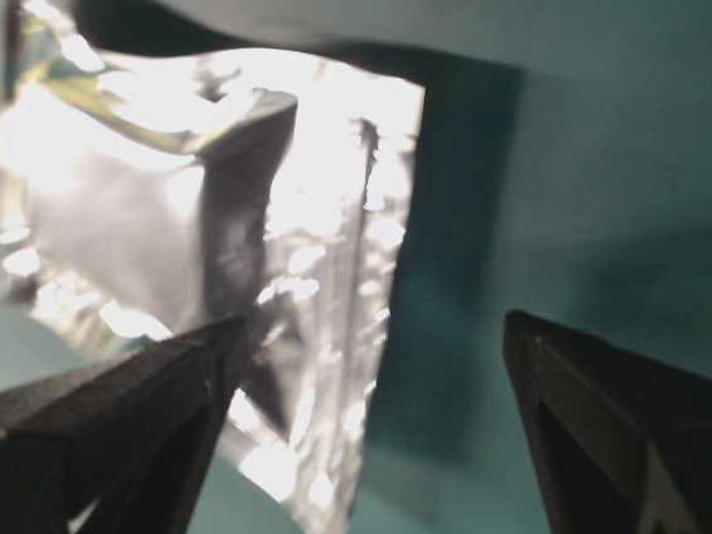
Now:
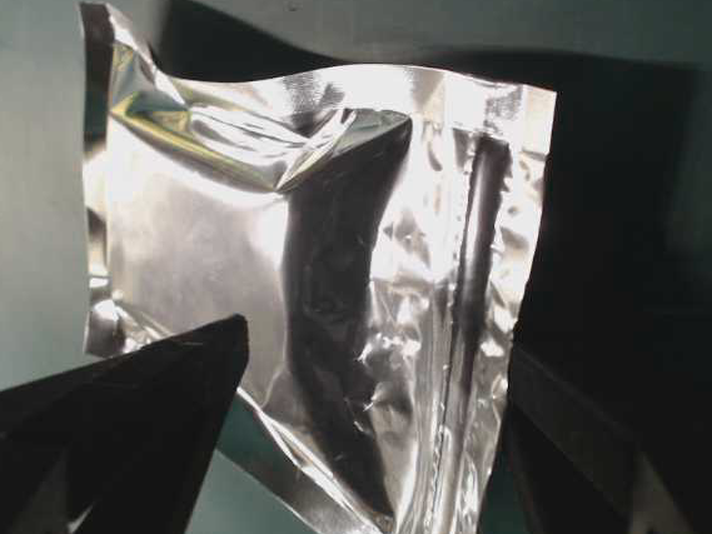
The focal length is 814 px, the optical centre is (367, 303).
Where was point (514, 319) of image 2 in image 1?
[393, 264]
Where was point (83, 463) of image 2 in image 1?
on the gripper
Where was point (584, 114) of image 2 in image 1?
[445, 99]
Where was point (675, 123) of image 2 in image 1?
[511, 110]
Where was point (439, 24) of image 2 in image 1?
[330, 16]
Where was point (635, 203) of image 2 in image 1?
[483, 170]
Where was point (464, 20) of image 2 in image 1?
[350, 15]
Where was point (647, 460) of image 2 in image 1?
on the gripper
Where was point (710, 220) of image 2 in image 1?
[536, 185]
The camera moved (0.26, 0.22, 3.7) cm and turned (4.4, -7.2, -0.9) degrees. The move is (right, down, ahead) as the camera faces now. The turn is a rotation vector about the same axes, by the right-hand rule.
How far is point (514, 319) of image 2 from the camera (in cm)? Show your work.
Match in image 1: (393, 264)
Lens distortion: small
With the camera's turn undone = (393, 264) rotated by (-4.4, 7.2, 0.9) degrees = (496, 328)
Parallax in x = 496 - 514 = -18 px
Pixels from centre = 496 - 367 = 129 px
Depth = (focal length * move right - pixels from centre * move ahead) / parallax = (814 * 0.26 - 129 * 3.7) / (-18) = (211.64 - 477.3) / (-18) = -265.66 / (-18) = 14.8 cm
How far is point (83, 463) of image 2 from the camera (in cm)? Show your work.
Match in image 1: it moves with the camera, so can't triangulate
Depth by eye ~ 9.7 cm
